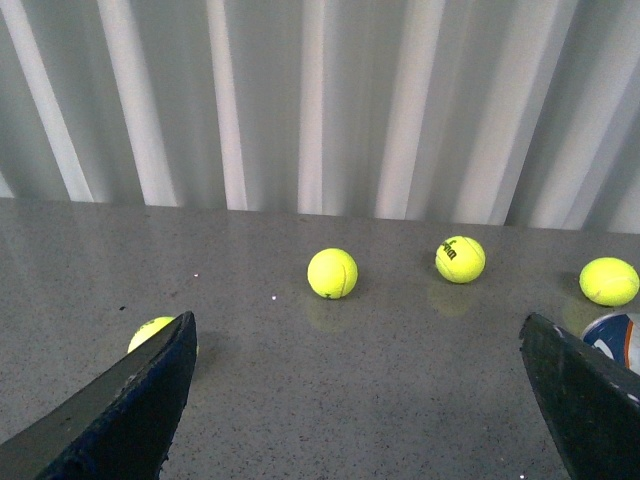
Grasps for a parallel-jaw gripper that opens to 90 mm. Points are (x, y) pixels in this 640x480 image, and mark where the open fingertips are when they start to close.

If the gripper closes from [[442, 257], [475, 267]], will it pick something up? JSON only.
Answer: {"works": false, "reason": "too_narrow"}

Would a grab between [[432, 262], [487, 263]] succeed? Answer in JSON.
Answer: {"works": true}

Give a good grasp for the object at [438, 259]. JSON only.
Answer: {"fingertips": [[428, 254], [490, 270]]}

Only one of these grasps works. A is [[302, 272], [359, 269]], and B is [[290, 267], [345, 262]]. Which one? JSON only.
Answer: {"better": "A", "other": "slips"}

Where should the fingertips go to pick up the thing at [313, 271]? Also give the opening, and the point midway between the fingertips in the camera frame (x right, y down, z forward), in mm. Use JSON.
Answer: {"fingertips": [[300, 277], [363, 271]], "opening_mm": 88, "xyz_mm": [18, 39, 541]}

